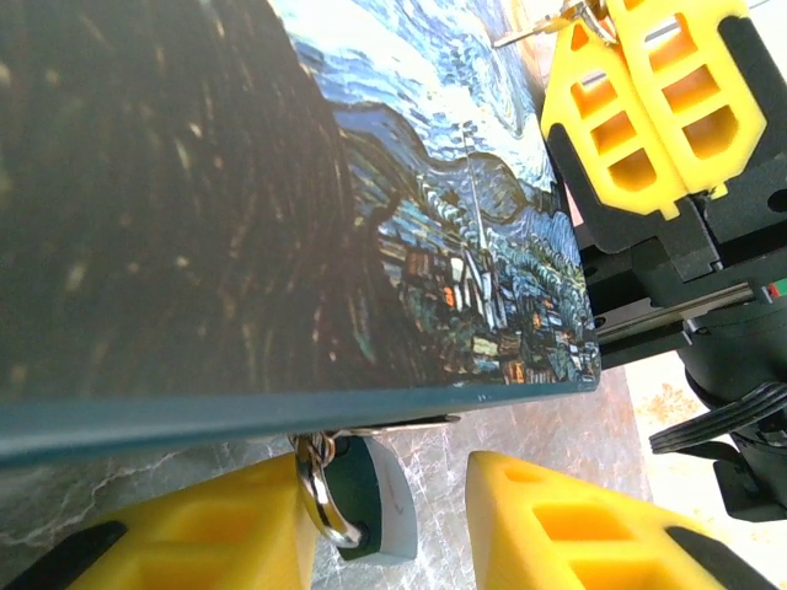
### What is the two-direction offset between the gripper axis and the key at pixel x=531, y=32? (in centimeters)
Move 3.5 cm to the right and 7.9 cm up.

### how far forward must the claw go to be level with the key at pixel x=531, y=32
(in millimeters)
75 mm or so.

